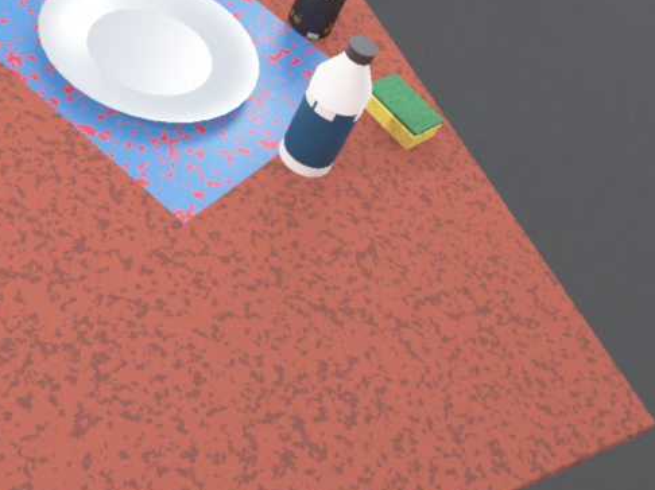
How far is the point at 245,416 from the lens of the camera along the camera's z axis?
0.713 meters

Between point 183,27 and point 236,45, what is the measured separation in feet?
0.221

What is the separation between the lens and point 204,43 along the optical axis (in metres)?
0.972

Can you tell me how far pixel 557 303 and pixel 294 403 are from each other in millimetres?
359

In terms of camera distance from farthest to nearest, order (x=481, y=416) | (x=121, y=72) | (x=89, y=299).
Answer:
1. (x=121, y=72)
2. (x=481, y=416)
3. (x=89, y=299)

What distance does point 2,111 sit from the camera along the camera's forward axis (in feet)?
2.643

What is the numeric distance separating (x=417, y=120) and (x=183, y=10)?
0.316 metres

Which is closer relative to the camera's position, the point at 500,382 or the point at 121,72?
the point at 500,382

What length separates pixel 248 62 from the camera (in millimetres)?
963

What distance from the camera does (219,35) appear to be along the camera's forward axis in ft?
3.218

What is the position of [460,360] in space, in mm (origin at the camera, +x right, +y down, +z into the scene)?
(133, 115, 837)

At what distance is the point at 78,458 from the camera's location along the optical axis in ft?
2.099

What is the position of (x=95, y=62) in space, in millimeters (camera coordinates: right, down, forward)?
(-256, -200, 886)

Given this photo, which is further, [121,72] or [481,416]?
[121,72]

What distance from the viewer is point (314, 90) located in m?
0.834

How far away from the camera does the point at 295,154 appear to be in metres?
0.890

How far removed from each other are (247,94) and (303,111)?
10.0 cm
